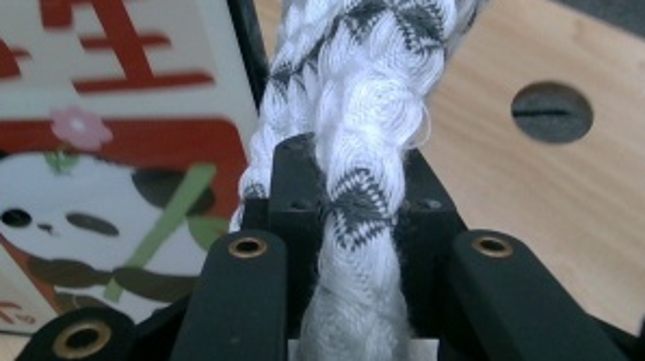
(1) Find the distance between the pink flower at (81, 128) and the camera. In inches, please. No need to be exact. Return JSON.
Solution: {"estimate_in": 6}
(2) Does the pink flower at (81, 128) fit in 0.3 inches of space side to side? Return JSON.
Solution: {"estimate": false}
